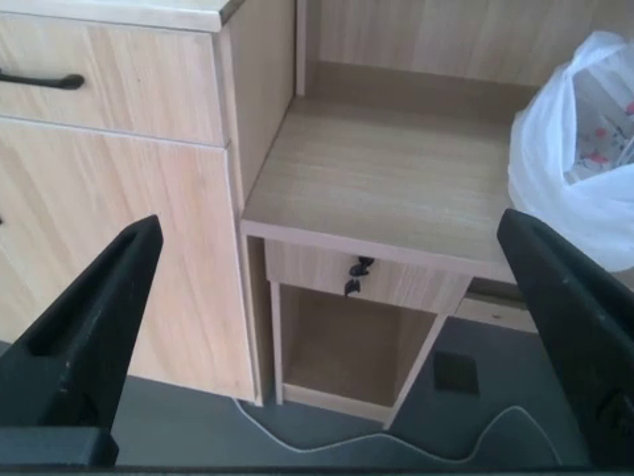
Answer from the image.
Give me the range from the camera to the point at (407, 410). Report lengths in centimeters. 105.2
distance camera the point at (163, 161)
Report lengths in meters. 0.492
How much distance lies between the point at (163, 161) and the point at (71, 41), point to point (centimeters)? 14.6
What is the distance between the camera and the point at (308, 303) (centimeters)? 107.9
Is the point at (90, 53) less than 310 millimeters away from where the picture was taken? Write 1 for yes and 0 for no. 0
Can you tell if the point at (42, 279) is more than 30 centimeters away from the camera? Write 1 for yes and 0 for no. 1
